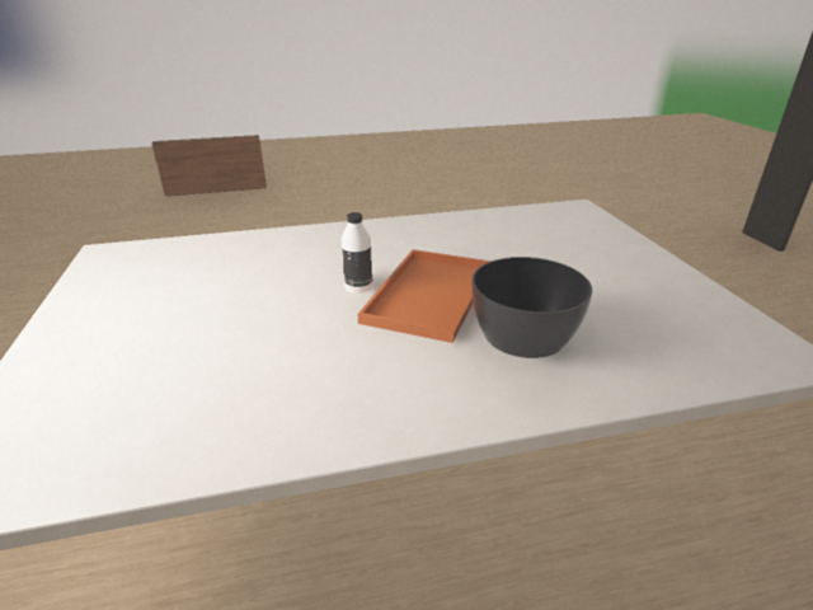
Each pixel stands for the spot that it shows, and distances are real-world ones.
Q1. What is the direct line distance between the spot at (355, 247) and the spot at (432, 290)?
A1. Roughly 18.5 centimetres.

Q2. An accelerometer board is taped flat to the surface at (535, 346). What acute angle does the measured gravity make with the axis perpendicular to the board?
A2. Roughly 71°.

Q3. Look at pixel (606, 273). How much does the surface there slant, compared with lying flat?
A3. Roughly 0°.

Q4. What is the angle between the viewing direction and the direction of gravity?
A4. Roughly 59°.

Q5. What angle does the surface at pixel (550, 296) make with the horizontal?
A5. Roughly 72°.

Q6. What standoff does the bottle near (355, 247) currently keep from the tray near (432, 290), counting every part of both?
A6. Roughly 2.9 centimetres.

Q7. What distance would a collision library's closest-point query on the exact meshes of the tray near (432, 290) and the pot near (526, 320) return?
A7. Roughly 2.8 centimetres.

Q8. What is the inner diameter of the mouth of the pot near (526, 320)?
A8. Roughly 19.4 centimetres.

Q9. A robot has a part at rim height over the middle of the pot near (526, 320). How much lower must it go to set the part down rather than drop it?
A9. Roughly 10.4 centimetres.

